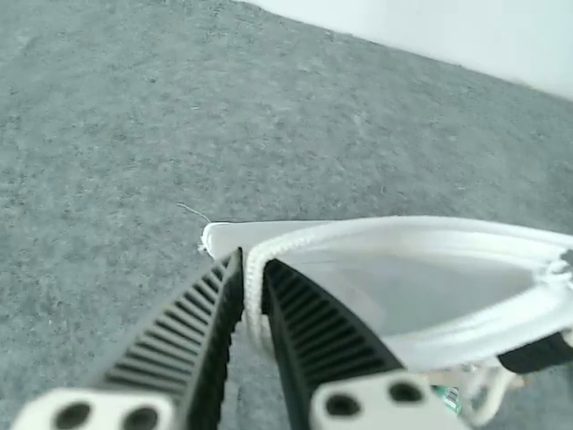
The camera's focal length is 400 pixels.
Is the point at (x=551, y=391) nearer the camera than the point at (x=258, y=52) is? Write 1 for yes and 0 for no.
1
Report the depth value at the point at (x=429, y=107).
45.0 centimetres
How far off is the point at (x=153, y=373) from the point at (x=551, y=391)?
34.0 centimetres
